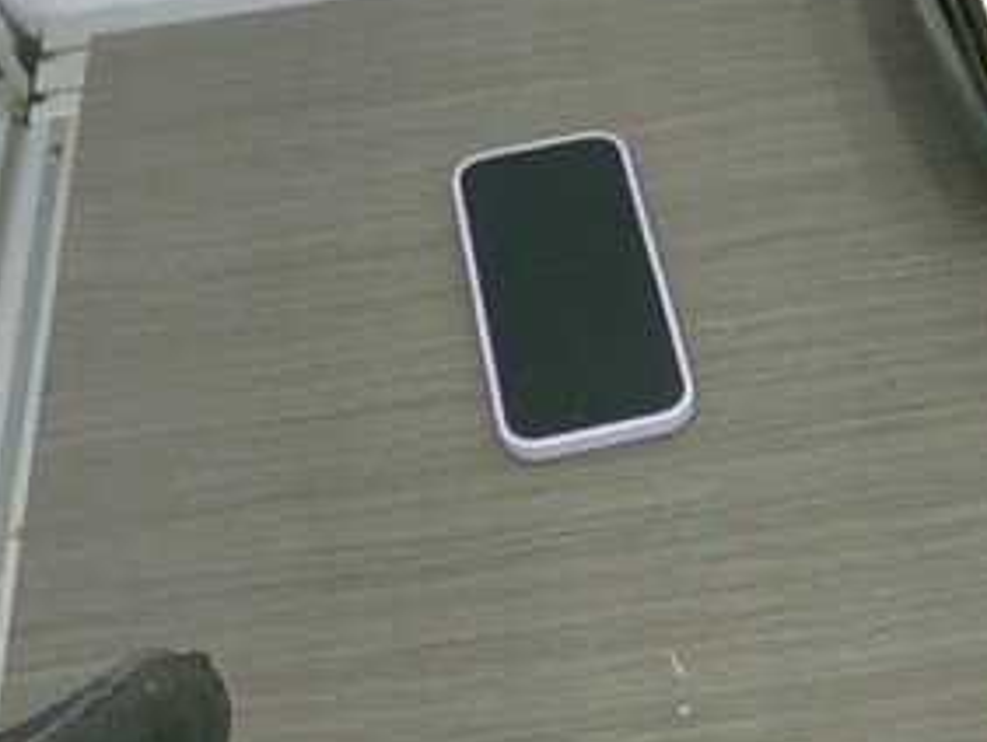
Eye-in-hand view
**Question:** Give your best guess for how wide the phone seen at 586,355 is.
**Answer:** roughly 7.5 centimetres

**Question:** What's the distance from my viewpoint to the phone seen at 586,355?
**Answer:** roughly 53.3 centimetres

